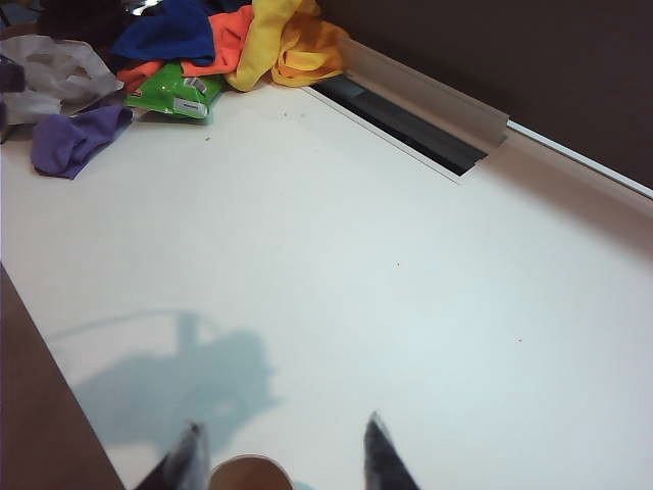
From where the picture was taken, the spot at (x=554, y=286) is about 56.3 cm away.
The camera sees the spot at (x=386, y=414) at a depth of 47.8 cm.
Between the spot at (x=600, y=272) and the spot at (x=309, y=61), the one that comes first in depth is the spot at (x=600, y=272).
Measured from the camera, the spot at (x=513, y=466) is 44.1 cm away.
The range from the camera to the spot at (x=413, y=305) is 55.8 cm.
